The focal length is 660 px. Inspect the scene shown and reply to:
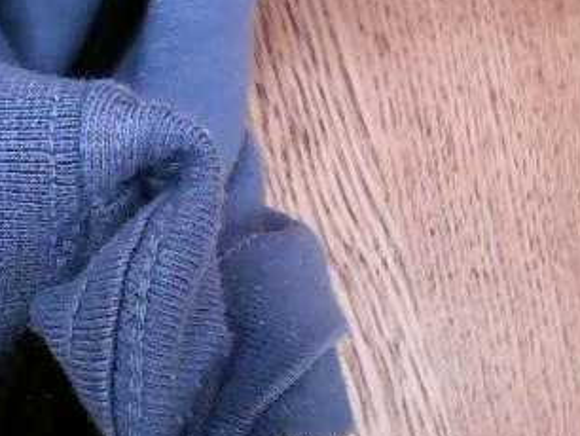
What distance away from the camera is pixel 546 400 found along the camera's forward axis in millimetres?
198

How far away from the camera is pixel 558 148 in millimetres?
193

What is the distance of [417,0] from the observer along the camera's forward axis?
0.587 ft

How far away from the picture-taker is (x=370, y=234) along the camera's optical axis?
180mm

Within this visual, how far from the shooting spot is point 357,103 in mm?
176

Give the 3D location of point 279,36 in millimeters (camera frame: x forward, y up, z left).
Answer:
(169, 47, 2)

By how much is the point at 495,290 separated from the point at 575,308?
0.023m

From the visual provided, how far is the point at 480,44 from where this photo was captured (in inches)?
7.27

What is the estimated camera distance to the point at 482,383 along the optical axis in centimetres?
19.2

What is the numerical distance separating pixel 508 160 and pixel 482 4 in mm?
43

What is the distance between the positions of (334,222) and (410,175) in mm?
24

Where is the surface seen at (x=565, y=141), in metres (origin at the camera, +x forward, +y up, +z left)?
(0.194, 0.022, -0.074)

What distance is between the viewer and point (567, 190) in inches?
7.66

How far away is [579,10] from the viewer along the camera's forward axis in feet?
0.633

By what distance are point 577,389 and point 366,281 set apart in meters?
0.066

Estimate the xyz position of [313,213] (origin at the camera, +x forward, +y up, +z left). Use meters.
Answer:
(0.174, 0.001, -0.006)
